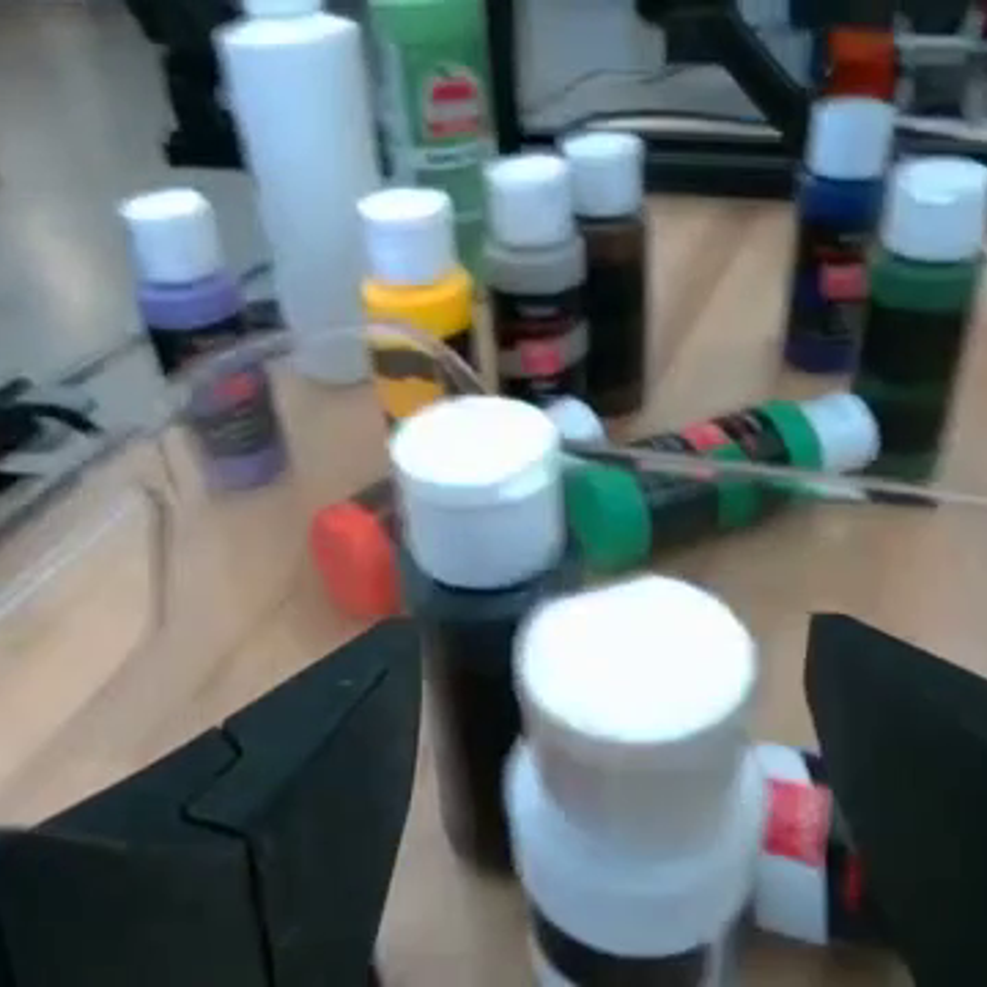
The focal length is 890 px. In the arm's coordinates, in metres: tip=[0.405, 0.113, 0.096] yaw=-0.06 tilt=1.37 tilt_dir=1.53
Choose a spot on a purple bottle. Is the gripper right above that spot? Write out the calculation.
Purple bottle: at (187, 297)
Spot straight below the gripper: (611, 651)
Offset right in the picture ≈ -0.121 m
Offset up in the picture ≈ 0.189 m
Picture right, in the arm's axes = (cos(yaw), sin(yaw)) = (cos(-0.06), sin(-0.06)) = (0.998, -0.060)
Picture up, in the arm's axes = (-sin(yaw), cos(yaw)) = (0.060, 0.998)
Move = offset right × picture right + offset up × picture up = -0.121 × (0.998, -0.060) + 0.189 × (0.060, 0.998) = (-0.109, 0.196) m
Goal = tip + move = (0.405, 0.113) + (-0.109, 0.196) = (0.296, 0.309) m
Length of the move = √((-0.109)² + 0.196²) = 0.224 m
Lined up (within 0.02 m)? 0.224 ≥ 0.02, so no
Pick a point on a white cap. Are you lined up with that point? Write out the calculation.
White cap: at (944, 187)
Spot straight below the gripper: (611, 651)
Offset right in the picture ≈ 0.107 m
Offset up in the picture ≈ 0.174 m
Picture right, in the arm's axes = (cos(yaw), sin(yaw)) = (cos(-0.06), sin(-0.06)) = (0.998, -0.060)
Picture up, in the arm's axes = (-sin(yaw), cos(yaw)) = (0.060, 0.998)
Move = offset right × picture right + offset up × picture up = 0.107 × (0.998, -0.060) + 0.174 × (0.060, 0.998) = (0.117, 0.167) m
Goal = tip + move = (0.405, 0.113) + (0.117, 0.167) = (0.522, 0.280) m
Length of the move = √(0.117² + 0.167²) = 0.204 m
Lined up (within 0.02 m)? 0.204 ≥ 0.02, so no
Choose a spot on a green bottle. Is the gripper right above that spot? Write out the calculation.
Green bottle: at (440, 124)
Spot straight below the gripper: (611, 651)
Offset right in the picture ≈ -0.050 m
Offset up in the picture ≈ 0.337 m
Picture right, in the arm's axes = (cos(yaw), sin(yaw)) = (cos(-0.06), sin(-0.06)) = (0.998, -0.060)
Picture up, in the arm's axes = (-sin(yaw), cos(yaw)) = (0.060, 0.998)
Move = offset right × picture right + offset up × picture up = -0.050 × (0.998, -0.060) + 0.337 × (0.060, 0.998) = (-0.030, 0.339) m
Goal = tip + move = (0.405, 0.113) + (-0.030, 0.339) = (0.375, 0.452) m
Length of the move = √((-0.030)² + 0.339²) = 0.340 m
Lined up (within 0.02 m)? 0.340 ≥ 0.02, so no
